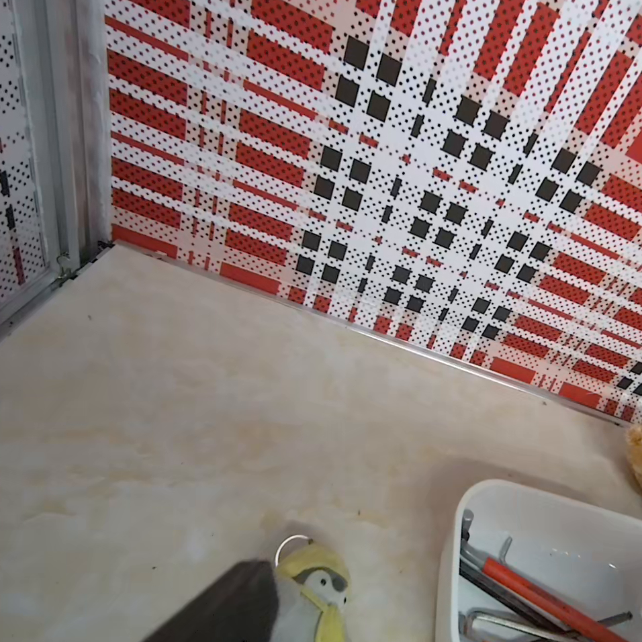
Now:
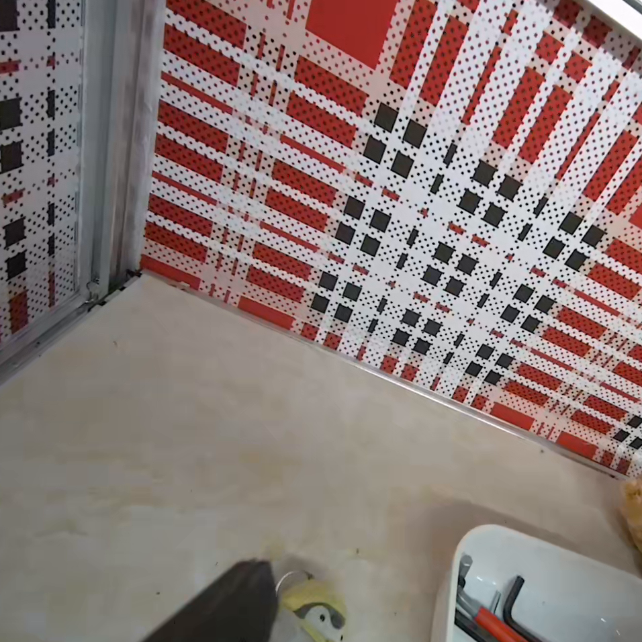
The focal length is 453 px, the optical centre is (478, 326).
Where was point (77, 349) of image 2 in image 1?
[50, 326]
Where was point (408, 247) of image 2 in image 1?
[392, 198]
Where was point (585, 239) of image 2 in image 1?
[580, 177]
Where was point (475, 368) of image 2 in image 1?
[471, 323]
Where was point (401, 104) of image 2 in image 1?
[371, 36]
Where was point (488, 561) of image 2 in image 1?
[492, 515]
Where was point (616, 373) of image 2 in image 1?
[617, 320]
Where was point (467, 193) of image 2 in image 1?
[450, 134]
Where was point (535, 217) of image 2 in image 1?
[525, 156]
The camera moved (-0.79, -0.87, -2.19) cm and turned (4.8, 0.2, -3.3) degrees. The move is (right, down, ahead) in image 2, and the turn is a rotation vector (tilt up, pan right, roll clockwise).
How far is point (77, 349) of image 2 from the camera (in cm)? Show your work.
In image 1: (50, 326)
Lens distortion: small
Corrected for the turn = (50, 326) rotated by (-4.8, -0.2, 3.3) degrees = (46, 339)
Disparity in x = 46 - 77 = -31 px
Pixels from centre = 46 - 478 = -432 px
Depth = (focal length * move right - pixels from centre * move ahead) / disparity = (453 * (-0.79) - (-432) * (-2.19)) / (-31) = (-357.87 - 946.08) / (-31) = -1303.95 / (-31) = 42.1 cm
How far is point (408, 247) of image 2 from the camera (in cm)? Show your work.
In image 1: (392, 198)
Lens distortion: small, but non-square pixels can throw off triangulation
Estimated depth ~ 53.3 cm
